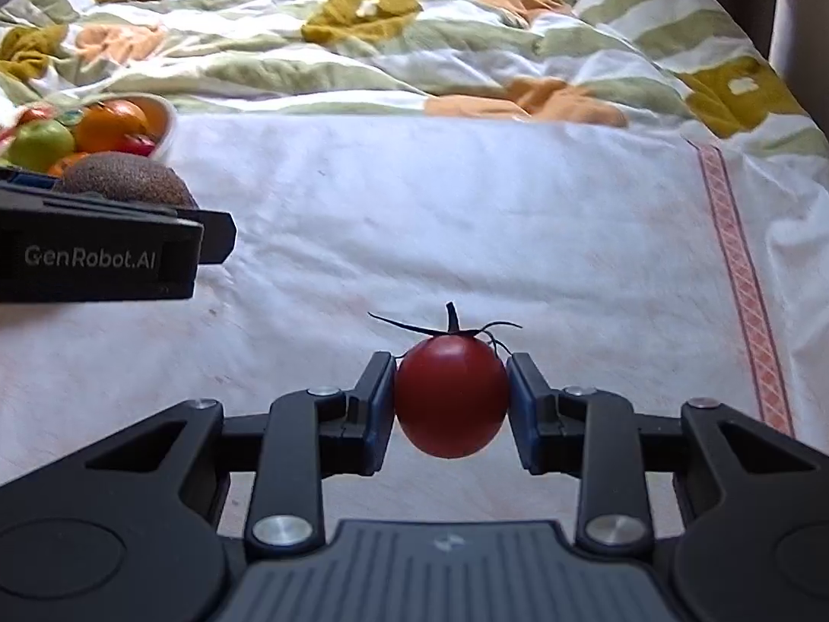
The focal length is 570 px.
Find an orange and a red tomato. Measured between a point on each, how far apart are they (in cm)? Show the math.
Orange: at (106, 122), depth ≈ 35.8 cm
Red tomato: at (453, 394), depth ≈ 12.7 cm
Gap across the image ≈ 27.6 cm
Depth gap = 35.8 - 12.7 = 23.1 cm
Distance = sqrt(gap across the image^2 + depth gap^2) = sqrt(27.6^2 + 23.1^2) = 36.0 cm
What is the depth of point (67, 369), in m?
0.254
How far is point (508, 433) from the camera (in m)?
0.230
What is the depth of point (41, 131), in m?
0.327
